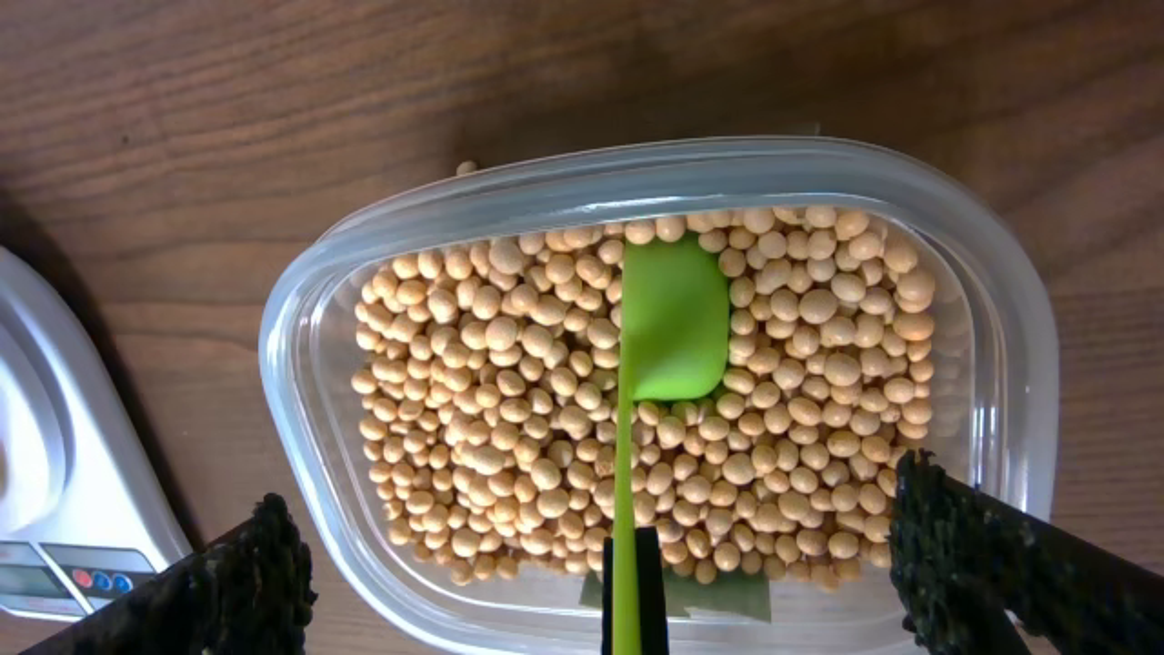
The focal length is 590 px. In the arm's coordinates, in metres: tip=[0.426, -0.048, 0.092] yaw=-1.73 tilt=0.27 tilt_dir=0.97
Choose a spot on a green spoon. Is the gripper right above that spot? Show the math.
Green spoon: at (677, 310)
Spot straight below the gripper: (629, 404)
Gap right in the image ≈ 0.010 m
Gap up in the image ≈ 0.025 m
Image right, in the arm's axes = (cos(yaw), sin(yaw)) = (cos(-1.73), sin(-1.73)) = (-0.159, -0.987)
Image up, in the arm's axes = (-sin(yaw), cos(yaw)) = (0.987, -0.159)
Move = gap right * image right + gap up * image up = 0.010 * (-0.159, -0.987) + 0.025 * (0.987, -0.159) = (0.023, -0.014) m
New position = tip + move = (0.426, -0.048) + (0.023, -0.014) = (0.449, -0.062) m
Distance to move = sqrt(0.023^2 + (-0.014)^2) = 0.027 m
Lined up (within 0.02 m)? 0.027 >= 0.02, so no
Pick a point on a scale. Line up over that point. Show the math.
Scale: at (91, 534)
Spot straight below the gripper: (629, 404)
Gap right in the image ≈ -0.253 m
Gap up in the image ≈ -0.115 m
Image right, in the arm's axes = (cos(yaw), sin(yaw)) = (cos(-1.73), sin(-1.73)) = (-0.159, -0.987)
Image up, in the arm's axes = (-sin(yaw), cos(yaw)) = (0.987, -0.159)
Move = gap right * image right + gap up * image up = -0.253 * (-0.159, -0.987) + (-0.115) * (0.987, -0.159) = (-0.073, 0.268) m
New position = tip + move = (0.426, -0.048) + (-0.073, 0.268) = (0.353, 0.220) m
Distance to move = sqrt((-0.073)^2 + 0.268^2) = 0.278 m
Already lined up (within 0.02 m)? 0.278 >= 0.02, so no
